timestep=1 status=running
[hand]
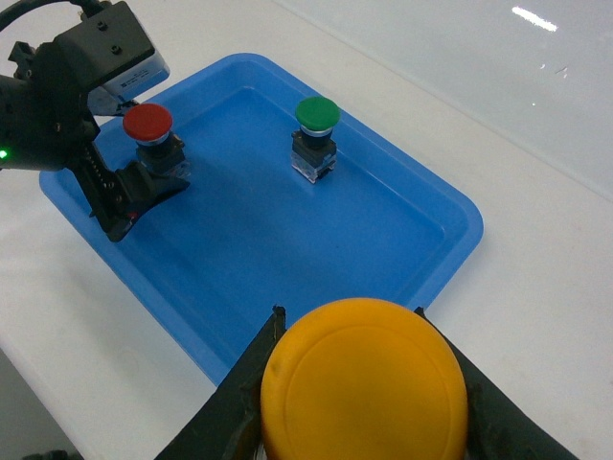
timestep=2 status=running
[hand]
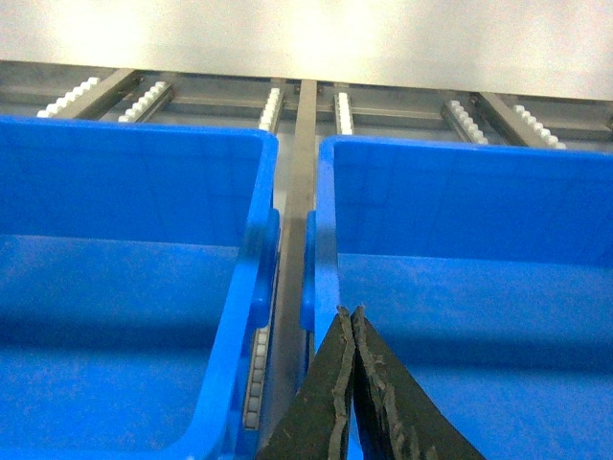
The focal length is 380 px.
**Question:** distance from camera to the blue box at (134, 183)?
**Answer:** 0.425 metres

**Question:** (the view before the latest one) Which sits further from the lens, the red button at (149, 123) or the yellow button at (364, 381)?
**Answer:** the red button

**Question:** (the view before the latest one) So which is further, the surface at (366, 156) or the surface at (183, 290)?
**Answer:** the surface at (366, 156)

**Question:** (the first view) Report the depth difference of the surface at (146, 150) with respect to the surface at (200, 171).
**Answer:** -0.059 metres

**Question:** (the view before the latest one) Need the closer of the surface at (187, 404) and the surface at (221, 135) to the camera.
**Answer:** the surface at (187, 404)

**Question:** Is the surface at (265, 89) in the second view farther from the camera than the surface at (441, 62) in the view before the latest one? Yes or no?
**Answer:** yes

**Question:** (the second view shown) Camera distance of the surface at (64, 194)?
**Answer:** 0.437 metres

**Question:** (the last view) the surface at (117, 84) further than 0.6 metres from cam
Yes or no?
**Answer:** yes

